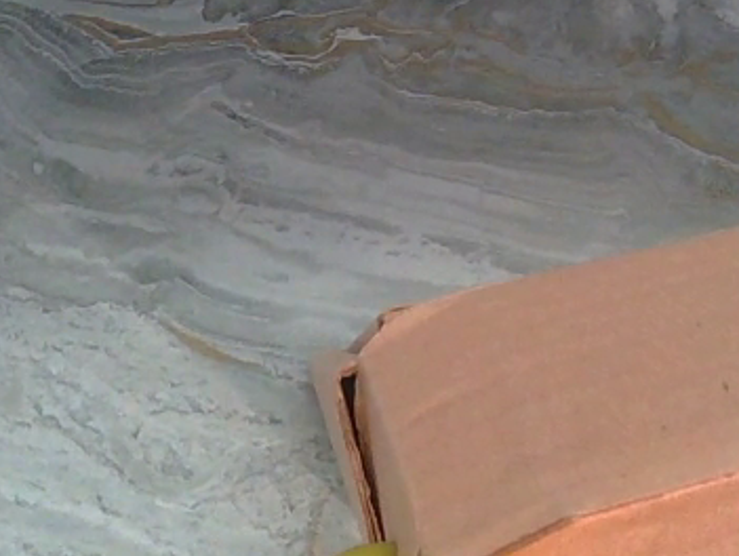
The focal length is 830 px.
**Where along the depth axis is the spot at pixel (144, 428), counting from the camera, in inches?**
Around 7.7 inches.

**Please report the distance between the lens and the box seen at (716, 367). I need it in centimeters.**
Its depth is about 8.9 centimeters.

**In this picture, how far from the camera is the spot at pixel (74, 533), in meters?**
0.191 meters.

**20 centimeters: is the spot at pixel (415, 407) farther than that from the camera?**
nope

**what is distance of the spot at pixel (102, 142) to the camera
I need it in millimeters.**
Looks like 204 millimeters.

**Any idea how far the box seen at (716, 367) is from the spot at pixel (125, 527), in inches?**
Around 5.8 inches.

